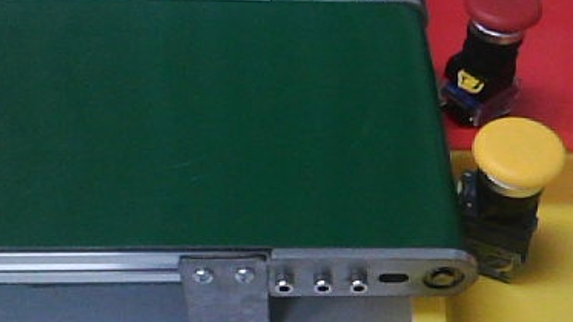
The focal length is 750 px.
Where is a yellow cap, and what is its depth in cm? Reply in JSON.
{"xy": [518, 151], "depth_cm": 31.1}
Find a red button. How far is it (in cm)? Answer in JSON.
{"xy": [501, 5], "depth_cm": 37.0}
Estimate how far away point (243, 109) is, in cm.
32.8
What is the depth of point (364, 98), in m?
0.337
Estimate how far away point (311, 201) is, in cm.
29.9
